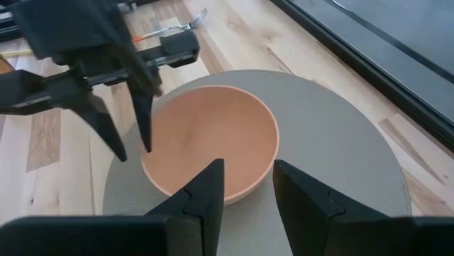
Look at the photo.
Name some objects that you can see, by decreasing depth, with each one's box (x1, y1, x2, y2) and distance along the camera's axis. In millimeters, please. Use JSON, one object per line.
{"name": "round gray placemat", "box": [104, 70, 411, 255], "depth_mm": 316}
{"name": "pink bowl", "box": [142, 85, 279, 204], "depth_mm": 302}

